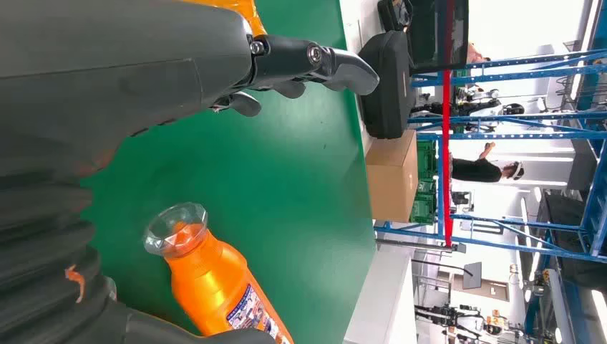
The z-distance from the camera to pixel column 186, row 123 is 32.9 centimetres.
